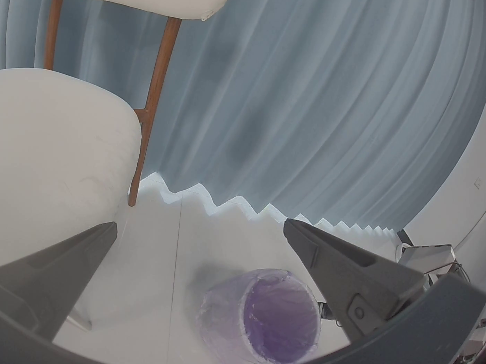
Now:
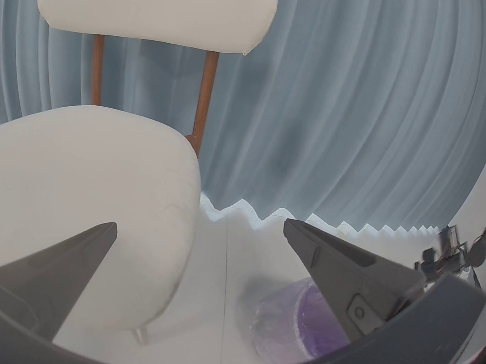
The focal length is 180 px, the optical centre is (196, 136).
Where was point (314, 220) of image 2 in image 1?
[271, 210]
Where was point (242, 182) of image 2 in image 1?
[200, 165]
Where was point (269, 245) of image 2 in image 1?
[223, 232]
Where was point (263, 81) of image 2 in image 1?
[228, 61]
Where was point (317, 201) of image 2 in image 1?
[275, 191]
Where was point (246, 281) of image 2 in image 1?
[197, 268]
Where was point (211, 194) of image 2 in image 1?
[166, 175]
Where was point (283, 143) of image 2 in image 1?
[244, 130]
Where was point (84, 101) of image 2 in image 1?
[36, 65]
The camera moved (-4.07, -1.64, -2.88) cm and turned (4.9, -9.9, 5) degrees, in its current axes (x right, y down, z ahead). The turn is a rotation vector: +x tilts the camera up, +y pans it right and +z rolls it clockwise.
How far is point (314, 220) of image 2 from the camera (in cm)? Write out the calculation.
Same point in image 1: (271, 210)
Lens distortion: too large to triangulate
Depth: about 73.2 cm
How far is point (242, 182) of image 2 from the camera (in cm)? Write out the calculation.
Same point in image 1: (200, 165)
Lens distortion: small
With the camera's turn undone = (200, 165) rotated by (-4.9, 9.9, -5) degrees = (235, 180)
Parallax in x = 235 - 242 = -7 px, too small to triangulate
Depth: about 68.3 cm
